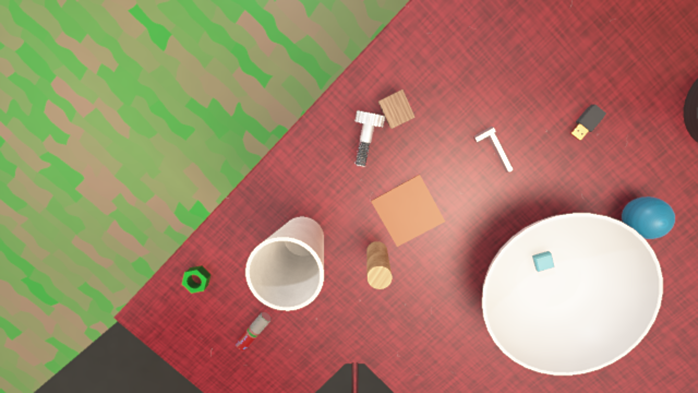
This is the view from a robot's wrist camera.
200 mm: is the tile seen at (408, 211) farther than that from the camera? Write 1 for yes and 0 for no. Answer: 1
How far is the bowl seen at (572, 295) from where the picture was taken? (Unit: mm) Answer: About 431 mm.
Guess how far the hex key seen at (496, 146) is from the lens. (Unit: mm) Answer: About 396 mm.
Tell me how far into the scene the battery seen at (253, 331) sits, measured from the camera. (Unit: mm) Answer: About 444 mm.
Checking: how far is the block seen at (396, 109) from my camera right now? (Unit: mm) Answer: About 381 mm.
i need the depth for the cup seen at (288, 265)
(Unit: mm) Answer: About 406 mm.
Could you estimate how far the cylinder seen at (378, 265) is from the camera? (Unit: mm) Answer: About 363 mm.
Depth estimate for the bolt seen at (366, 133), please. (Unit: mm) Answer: About 385 mm.
